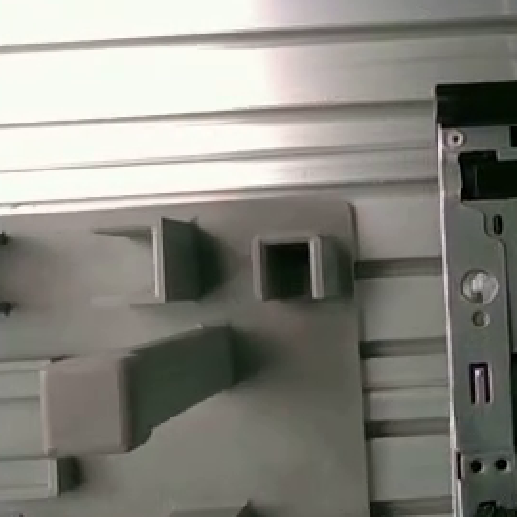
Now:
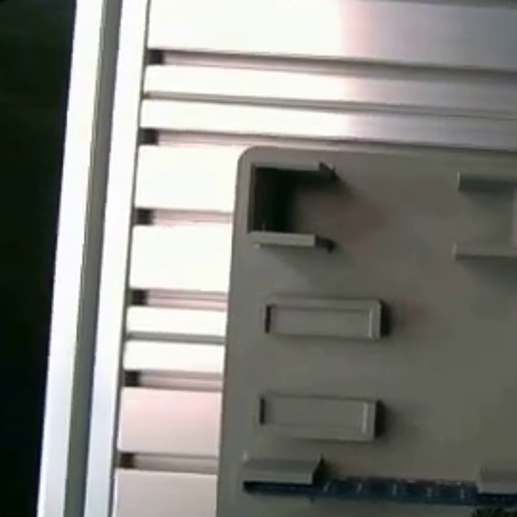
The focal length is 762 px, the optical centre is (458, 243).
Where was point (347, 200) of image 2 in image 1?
[15, 262]
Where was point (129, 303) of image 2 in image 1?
out of view
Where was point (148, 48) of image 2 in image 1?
out of view
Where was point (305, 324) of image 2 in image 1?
out of view
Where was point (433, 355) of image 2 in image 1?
hidden
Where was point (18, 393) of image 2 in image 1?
out of view
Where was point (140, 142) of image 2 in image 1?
out of view
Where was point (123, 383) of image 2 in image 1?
out of view
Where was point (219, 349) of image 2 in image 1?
out of view
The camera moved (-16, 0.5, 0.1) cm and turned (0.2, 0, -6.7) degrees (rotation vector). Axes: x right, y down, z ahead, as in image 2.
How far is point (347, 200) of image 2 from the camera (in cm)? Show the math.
Same point in image 1: (15, 262)
Lens distortion: too large to triangulate
Depth by eye ≈ 36.6 cm
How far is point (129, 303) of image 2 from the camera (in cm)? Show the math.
Same point in image 1: out of view, so can't triangulate
Depth by eye ≈ 37.1 cm
